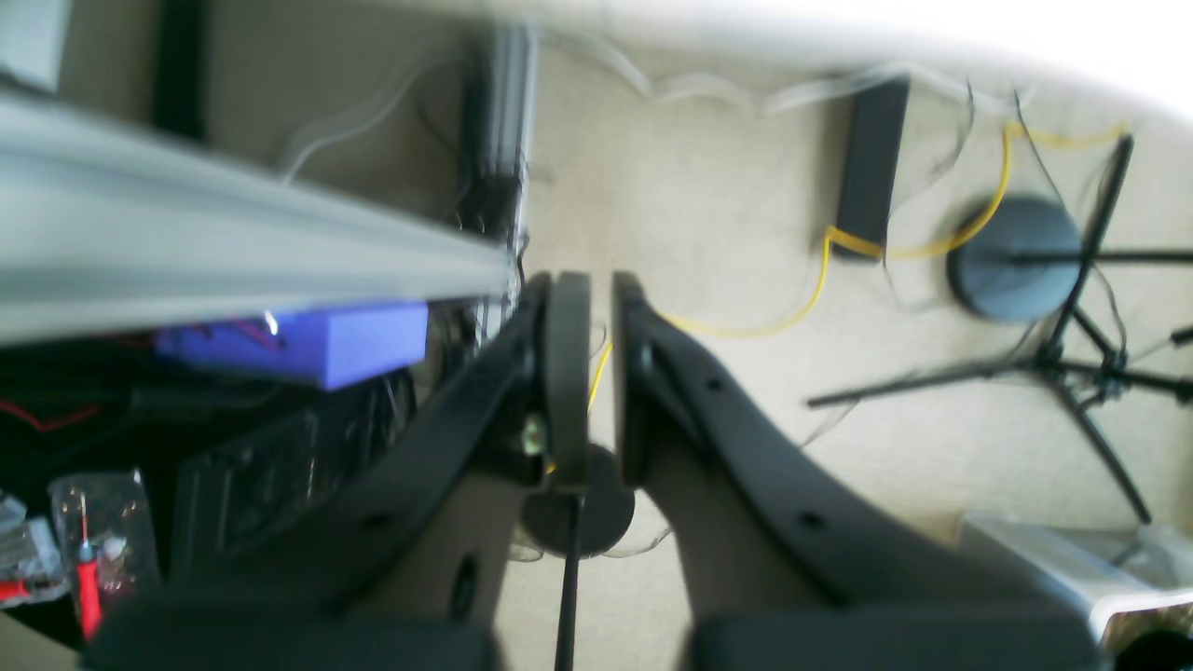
- What's the actual width across the blue box?
A. 9 millimeters
B. 17 millimeters
C. 34 millimeters
- C.
- Is the blue box or the tripod the nearer one?
A. the tripod
B. the blue box
- B.
- How far do you reckon the tripod seen at column 1051, row 362 is from the blue box seen at column 308, row 344?
A. 1188 millimeters
B. 648 millimeters
- A.
